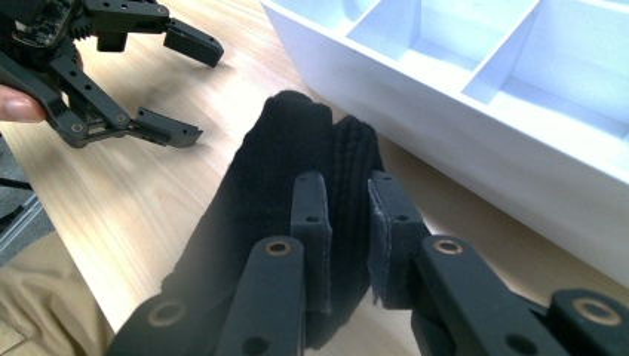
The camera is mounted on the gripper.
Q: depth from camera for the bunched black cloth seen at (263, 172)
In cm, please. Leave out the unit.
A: 11
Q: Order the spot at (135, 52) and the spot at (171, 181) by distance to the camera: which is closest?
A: spot at (171, 181)
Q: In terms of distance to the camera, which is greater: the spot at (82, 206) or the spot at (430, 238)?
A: spot at (82, 206)
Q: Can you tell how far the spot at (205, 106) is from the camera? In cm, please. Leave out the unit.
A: 24
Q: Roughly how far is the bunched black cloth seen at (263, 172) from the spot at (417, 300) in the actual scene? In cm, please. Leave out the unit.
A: 6
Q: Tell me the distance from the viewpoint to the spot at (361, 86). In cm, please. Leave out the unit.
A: 15
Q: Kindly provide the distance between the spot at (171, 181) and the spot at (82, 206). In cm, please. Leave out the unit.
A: 7
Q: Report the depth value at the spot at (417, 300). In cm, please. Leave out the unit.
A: 7
